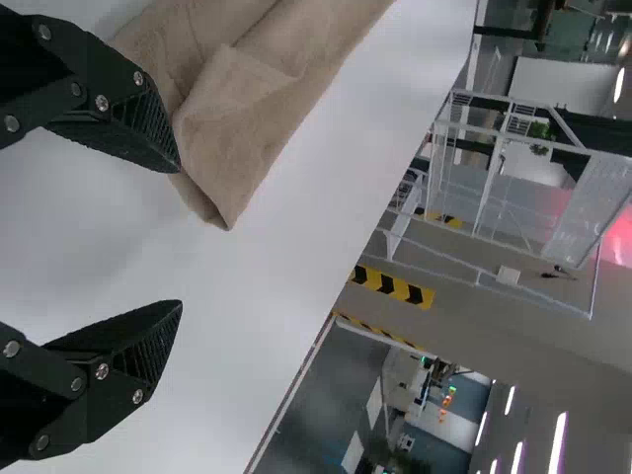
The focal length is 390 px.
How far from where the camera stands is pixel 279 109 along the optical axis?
1.156 ft

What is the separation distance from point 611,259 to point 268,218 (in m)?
2.93

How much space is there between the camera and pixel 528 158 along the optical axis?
9254 millimetres

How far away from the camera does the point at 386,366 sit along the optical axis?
6.77 m

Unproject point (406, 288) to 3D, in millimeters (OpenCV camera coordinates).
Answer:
(540, 342, 2450)

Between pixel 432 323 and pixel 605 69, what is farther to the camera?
pixel 605 69

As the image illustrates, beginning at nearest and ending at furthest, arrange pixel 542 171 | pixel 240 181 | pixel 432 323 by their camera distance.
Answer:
pixel 240 181 → pixel 432 323 → pixel 542 171

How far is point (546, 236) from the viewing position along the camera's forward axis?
2.46 meters

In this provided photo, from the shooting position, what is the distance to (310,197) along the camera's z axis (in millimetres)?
501

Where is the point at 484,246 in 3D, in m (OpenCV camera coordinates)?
(1.073, 0.077, 2.544)

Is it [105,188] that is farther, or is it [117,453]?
[117,453]

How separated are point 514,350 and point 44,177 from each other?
8.474ft

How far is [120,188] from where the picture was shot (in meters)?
0.26

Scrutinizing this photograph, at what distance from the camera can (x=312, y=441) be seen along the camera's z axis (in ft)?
13.22

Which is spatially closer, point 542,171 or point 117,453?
point 117,453

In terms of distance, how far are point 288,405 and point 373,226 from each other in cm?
267.0

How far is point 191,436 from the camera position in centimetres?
40.8

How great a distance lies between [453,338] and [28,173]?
268.2cm

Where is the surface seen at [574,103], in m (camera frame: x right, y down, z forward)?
(6.552, -3.409, 9.951)

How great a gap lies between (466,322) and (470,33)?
173.2cm

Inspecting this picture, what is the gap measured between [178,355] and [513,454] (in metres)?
8.71

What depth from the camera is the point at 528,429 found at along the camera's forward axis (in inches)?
273.10

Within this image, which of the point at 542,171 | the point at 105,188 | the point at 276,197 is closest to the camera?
the point at 105,188
